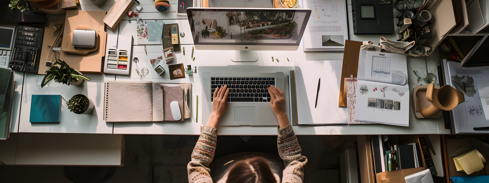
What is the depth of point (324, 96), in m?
1.173
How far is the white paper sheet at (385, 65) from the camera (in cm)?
117.5
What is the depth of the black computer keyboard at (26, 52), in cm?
117.2
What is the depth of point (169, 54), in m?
1.195
